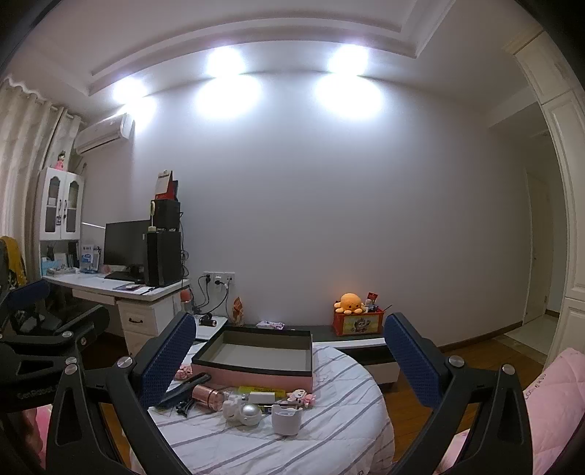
Question: Tell which is farther away: the spot at pixel (146, 373) or the spot at pixel (474, 183).
Answer: The spot at pixel (474, 183).

Question: Compute the depth of the spot at pixel (405, 285) in camera coordinates. Use centimetres.
Answer: 157 centimetres.

Question: How far do you reckon the spot at pixel (396, 150) is from the spot at pixel (146, 373), in centimetres?
Answer: 192 centimetres.

Question: I'm checking: the spot at pixel (461, 238) further than 60 centimetres from the camera? Yes or no?
Answer: Yes.

Question: need distance the spot at pixel (461, 238) to the spot at pixel (457, 247)
Use centimetres.
Answer: 10 centimetres.

Question: The spot at pixel (332, 183): more than 400 centimetres from the lens or not? Yes or no?
Answer: No.

